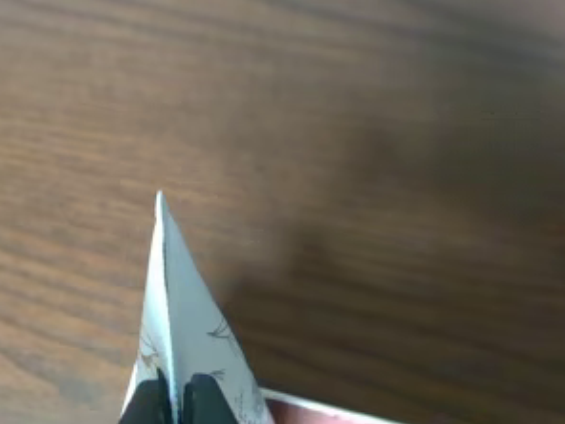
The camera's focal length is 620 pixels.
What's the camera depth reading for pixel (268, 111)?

325 millimeters

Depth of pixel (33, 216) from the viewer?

306 millimeters

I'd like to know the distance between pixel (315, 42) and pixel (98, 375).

204 millimeters

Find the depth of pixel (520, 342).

294 millimeters

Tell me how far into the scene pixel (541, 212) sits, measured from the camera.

312 millimeters

